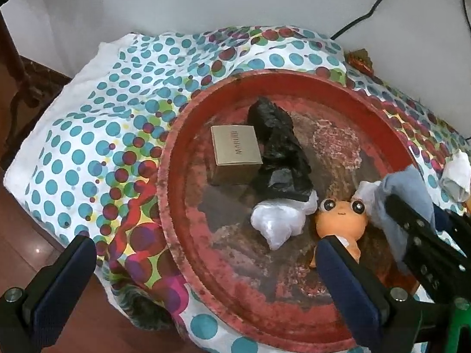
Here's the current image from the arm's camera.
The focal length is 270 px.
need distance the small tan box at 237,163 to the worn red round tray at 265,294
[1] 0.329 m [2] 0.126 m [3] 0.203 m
[2] 0.126 m
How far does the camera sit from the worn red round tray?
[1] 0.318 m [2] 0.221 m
[2] 0.221 m
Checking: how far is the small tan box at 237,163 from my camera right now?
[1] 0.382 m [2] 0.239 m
[2] 0.239 m
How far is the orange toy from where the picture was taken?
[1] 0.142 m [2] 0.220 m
[2] 0.220 m
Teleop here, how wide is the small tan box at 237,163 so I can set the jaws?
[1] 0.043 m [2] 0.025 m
[1] 0.043 m
